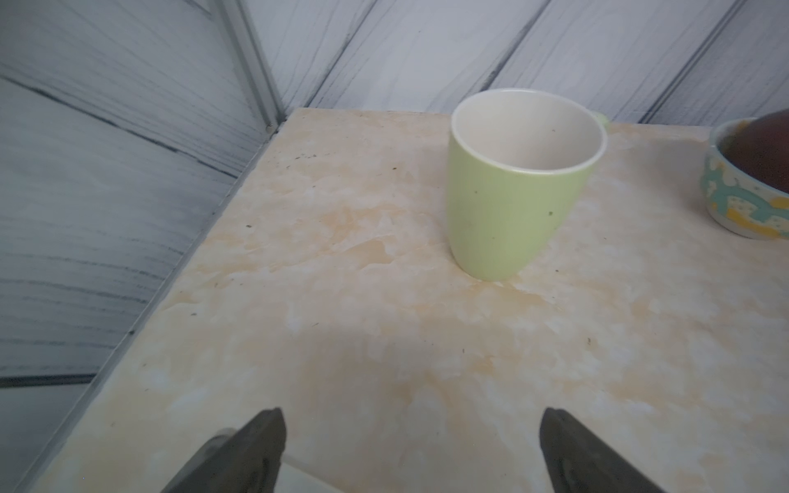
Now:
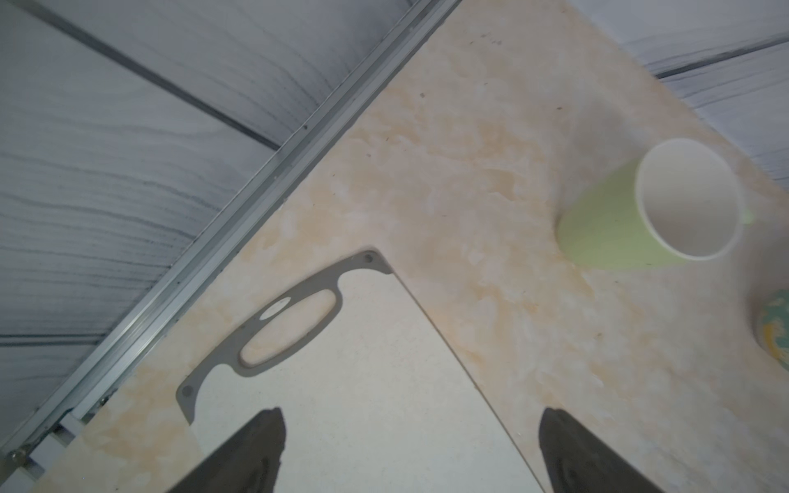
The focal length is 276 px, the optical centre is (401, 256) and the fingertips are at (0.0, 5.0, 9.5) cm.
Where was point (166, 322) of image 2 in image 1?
out of view
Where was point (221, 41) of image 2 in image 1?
out of view
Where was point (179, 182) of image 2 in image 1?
out of view
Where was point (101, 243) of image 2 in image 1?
out of view
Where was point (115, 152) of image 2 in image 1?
out of view
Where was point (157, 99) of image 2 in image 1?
out of view
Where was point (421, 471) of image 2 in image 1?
out of view
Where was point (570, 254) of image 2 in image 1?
[485, 273]
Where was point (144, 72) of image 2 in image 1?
out of view
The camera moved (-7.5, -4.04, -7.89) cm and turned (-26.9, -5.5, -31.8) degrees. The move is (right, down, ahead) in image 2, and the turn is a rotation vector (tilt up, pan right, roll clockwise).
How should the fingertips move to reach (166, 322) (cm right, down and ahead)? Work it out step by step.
Same point in image 1: out of view, so can't triangulate
Depth by eye ≈ 23.9 cm
Right of the camera ≈ -20.4 cm
Down from the camera ≈ 5.4 cm
Offset = (right, down, depth) - fingertips = (-20.4, 5.4, 23.9) - (0.0, 5.0, 9.5) = (-20.4, 0.4, 14.4) cm
Would closing now pinch that exact spot? no
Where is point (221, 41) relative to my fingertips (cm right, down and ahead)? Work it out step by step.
Same point in image 1: out of view, so can't triangulate
Depth by eye ≈ 20.2 cm
Right of the camera ≈ -13.2 cm
Down from the camera ≈ -14.7 cm
Offset = (right, down, depth) - fingertips = (-13.2, -14.7, 20.2) - (0.0, 5.0, 9.5) = (-13.2, -19.7, 10.7) cm
Would closing now pinch that exact spot? no
